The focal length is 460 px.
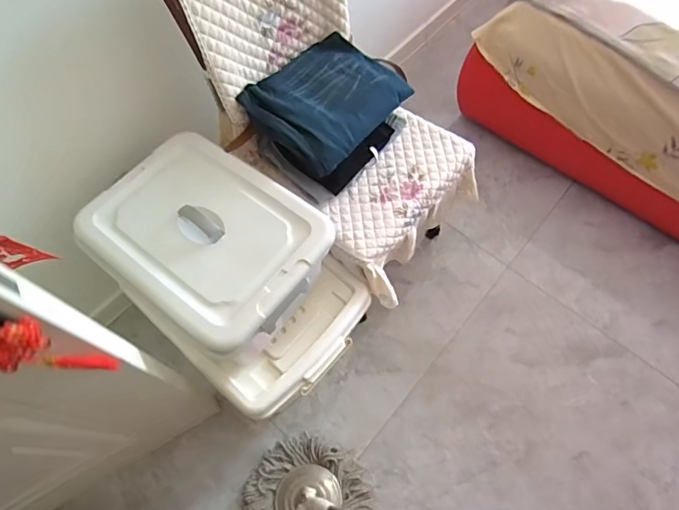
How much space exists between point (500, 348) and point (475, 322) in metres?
0.098

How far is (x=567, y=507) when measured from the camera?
1.139 metres

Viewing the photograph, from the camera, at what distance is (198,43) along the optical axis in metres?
0.814

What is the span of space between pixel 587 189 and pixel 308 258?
1091 millimetres

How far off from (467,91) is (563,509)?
4.001 ft

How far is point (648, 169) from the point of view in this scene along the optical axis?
4.242 ft

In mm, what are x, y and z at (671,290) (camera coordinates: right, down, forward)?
(995, 105, 1387)

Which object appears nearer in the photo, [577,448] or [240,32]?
[240,32]

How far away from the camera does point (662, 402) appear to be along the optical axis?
1.239m

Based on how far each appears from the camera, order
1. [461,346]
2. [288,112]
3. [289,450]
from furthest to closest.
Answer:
[461,346] → [289,450] → [288,112]

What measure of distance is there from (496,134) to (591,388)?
2.772 ft

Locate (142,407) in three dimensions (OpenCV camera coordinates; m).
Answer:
(-0.448, 0.346, 1.052)

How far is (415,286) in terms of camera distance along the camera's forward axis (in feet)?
4.642

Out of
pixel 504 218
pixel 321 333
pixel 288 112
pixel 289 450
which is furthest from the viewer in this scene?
pixel 504 218

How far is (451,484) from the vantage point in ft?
3.841

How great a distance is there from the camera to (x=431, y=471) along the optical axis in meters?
1.186

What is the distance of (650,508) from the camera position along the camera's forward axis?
1.138 m

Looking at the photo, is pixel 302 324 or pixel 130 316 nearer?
pixel 302 324

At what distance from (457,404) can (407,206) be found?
0.582 m

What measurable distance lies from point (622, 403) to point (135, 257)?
4.129 feet

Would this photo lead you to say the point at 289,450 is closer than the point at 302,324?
No

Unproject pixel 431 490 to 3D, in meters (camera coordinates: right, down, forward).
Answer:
(0.232, 0.593, 1.166)

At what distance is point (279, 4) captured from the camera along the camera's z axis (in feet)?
3.045
